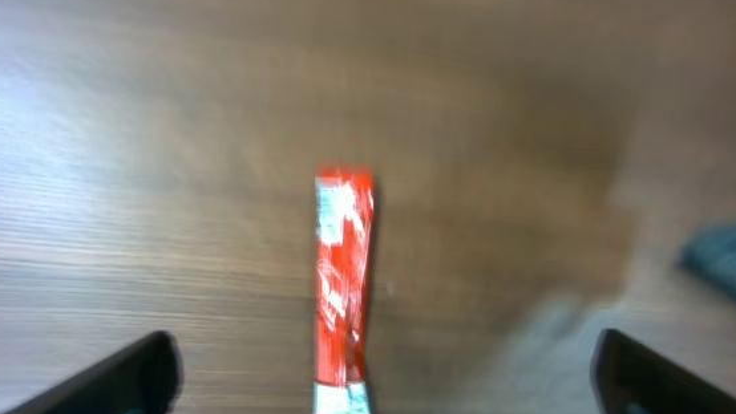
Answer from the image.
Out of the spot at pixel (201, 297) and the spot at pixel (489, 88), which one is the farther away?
spot at pixel (489, 88)
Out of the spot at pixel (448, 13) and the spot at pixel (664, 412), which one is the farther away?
spot at pixel (448, 13)
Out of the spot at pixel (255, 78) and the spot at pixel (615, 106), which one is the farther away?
spot at pixel (615, 106)
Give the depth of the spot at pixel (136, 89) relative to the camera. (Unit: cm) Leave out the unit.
23.7
